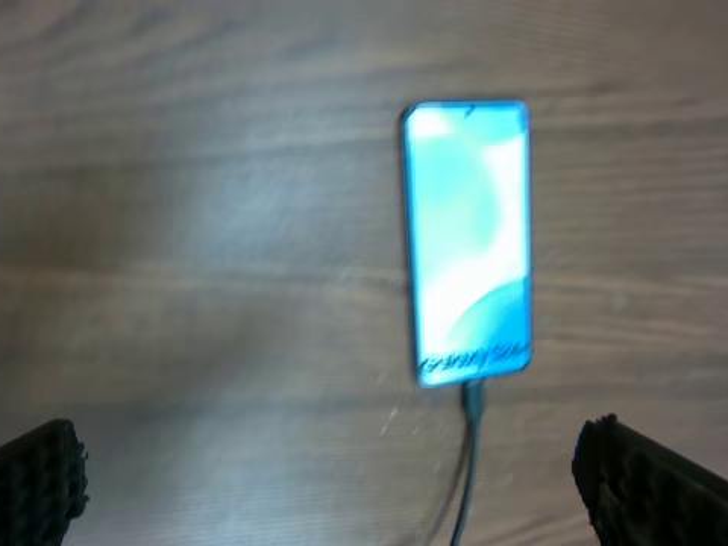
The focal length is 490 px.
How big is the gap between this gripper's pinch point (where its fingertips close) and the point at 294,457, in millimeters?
191

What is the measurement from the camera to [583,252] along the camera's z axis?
32.3 cm

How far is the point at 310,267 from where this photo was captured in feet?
0.858

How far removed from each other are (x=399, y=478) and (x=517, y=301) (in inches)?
4.97

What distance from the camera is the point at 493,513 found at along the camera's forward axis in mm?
323

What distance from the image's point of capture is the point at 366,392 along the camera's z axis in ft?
0.923

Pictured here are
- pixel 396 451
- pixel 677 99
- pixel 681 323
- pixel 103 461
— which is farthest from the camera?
pixel 681 323

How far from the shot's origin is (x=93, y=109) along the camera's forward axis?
8.50 inches

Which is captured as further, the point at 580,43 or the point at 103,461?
the point at 580,43

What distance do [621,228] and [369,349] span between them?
18.5cm

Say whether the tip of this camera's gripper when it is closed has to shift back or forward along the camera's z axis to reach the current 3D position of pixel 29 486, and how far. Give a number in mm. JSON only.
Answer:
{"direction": "back", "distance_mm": 22}

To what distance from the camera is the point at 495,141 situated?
280 mm

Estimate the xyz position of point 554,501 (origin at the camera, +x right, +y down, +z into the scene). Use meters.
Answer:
(0.126, 0.153, 0.340)

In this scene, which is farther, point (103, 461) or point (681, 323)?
point (681, 323)

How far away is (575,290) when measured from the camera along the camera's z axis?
1.066 feet

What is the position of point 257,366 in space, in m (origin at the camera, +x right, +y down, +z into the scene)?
(-0.057, 0.049, 0.257)

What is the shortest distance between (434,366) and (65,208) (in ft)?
0.682

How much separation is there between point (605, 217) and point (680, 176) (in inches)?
2.57

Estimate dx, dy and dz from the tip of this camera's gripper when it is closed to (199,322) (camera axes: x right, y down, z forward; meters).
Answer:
(-0.074, -0.009, 0.149)

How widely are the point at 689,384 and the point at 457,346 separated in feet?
0.655

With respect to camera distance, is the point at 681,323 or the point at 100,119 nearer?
the point at 100,119

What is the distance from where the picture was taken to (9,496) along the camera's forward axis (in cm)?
6.8

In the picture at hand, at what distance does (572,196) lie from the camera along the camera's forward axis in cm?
31.5

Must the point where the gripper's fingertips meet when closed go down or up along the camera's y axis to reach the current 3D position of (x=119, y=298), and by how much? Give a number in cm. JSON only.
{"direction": "up", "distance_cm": 2.2}

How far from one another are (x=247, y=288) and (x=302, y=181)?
0.205 feet

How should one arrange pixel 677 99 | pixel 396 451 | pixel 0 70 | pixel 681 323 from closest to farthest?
pixel 0 70 → pixel 396 451 → pixel 677 99 → pixel 681 323

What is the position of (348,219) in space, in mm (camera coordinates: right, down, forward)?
(-9, -29, 265)
